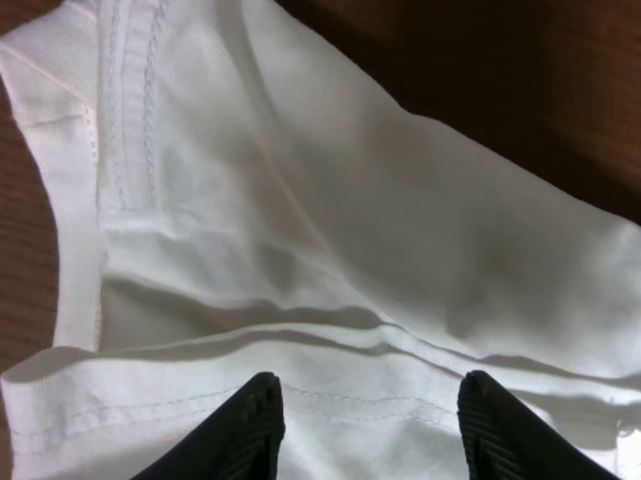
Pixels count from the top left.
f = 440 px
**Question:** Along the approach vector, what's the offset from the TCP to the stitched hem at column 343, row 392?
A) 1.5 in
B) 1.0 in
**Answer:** B

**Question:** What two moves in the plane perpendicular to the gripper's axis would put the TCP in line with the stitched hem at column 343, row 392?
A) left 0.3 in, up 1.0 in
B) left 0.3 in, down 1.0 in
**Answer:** B

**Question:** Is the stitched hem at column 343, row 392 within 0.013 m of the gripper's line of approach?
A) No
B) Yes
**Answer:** A

